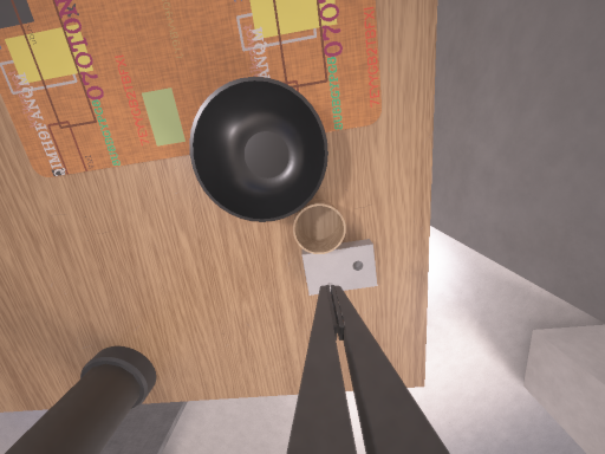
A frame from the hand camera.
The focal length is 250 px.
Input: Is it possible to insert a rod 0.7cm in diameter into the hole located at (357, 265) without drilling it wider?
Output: Yes
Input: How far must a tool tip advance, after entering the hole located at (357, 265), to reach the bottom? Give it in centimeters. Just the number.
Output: 0.9
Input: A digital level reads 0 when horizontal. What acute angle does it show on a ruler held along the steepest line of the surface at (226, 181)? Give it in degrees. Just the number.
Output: 54
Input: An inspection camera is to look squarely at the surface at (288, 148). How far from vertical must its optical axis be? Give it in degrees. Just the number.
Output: 4
